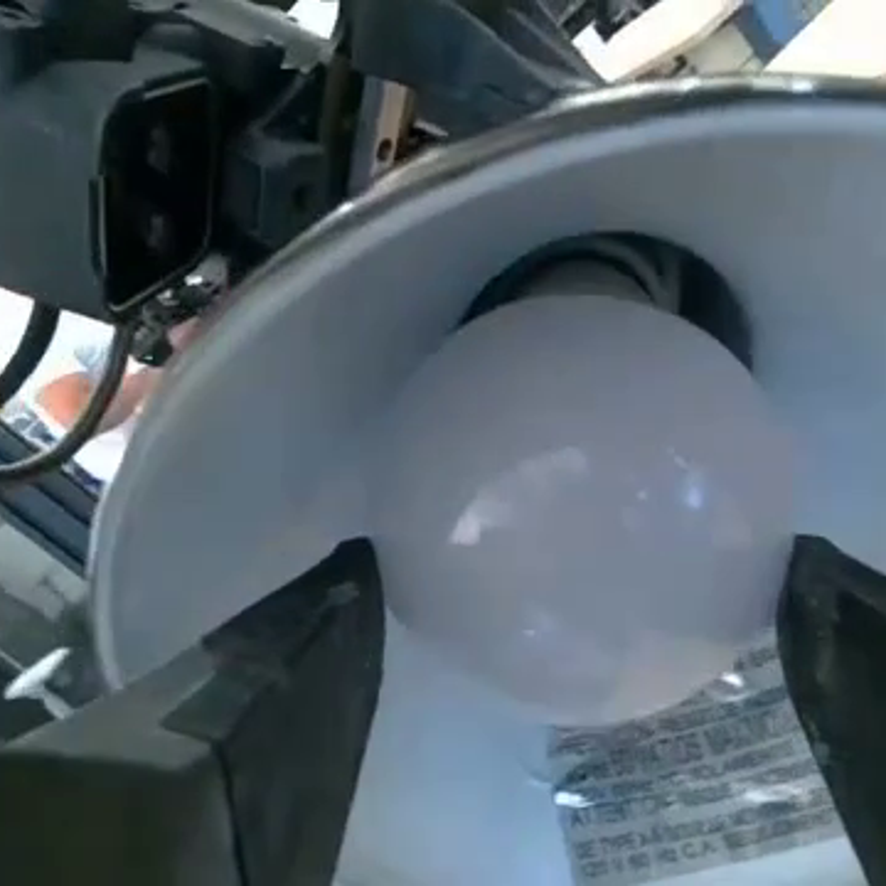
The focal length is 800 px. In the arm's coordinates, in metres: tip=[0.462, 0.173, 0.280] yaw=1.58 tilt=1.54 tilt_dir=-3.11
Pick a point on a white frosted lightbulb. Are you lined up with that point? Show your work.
White frosted lightbulb: at (589, 532)
Spot straight below the gripper: (593, 572)
Offset right in the image ~ 0.008 m
Offset up in the image ~ -0.011 m (measured in the arm's xy plane; from this camera angle, the point appears above the landing spot)
Image right, in the arm's axes = (cos(yaw), sin(yaw)) = (cos(1.58), sin(1.58)) = (-0.009, 1.000)
Image up, in the arm's axes = (-sin(yaw), cos(yaw)) = (-1.000, -0.009)
Move = offset right * image right + offset up * image up = 0.008 * (-0.009, 1.000) + (-0.011) * (-1.000, -0.009) = (0.011, 0.008) m
Target = tip + move = (0.462, 0.173) + (0.011, 0.008) = (0.473, 0.181) m
Length of the move = sqrt(0.011**2 + 0.008**2) = 0.014 m
Lined up (within 0.02 m)? 0.014 < 0.02, so yes
